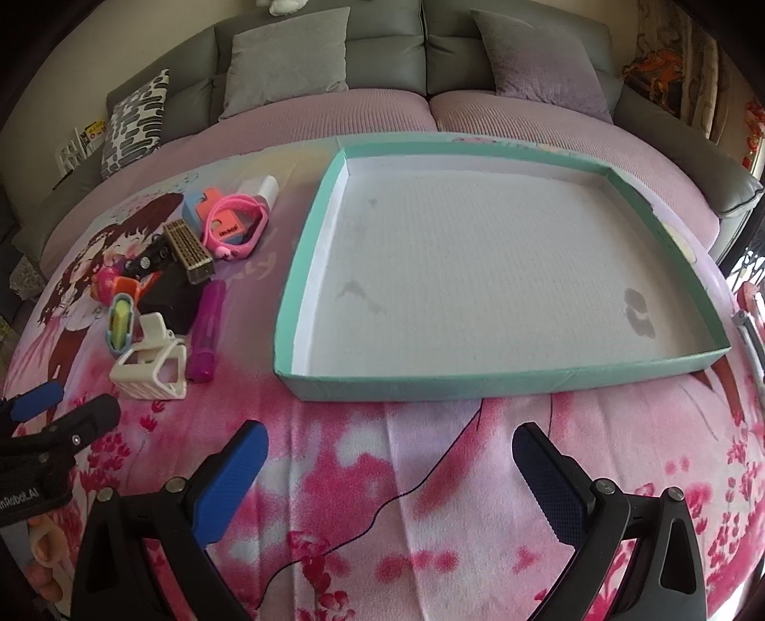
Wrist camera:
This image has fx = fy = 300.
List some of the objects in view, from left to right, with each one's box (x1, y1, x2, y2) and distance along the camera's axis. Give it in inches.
purple marker: [186, 280, 226, 383]; 5.8 in
pink wristband: [202, 194, 268, 260]; 8.6 in
shallow teal box: [274, 141, 730, 401]; 7.0 in

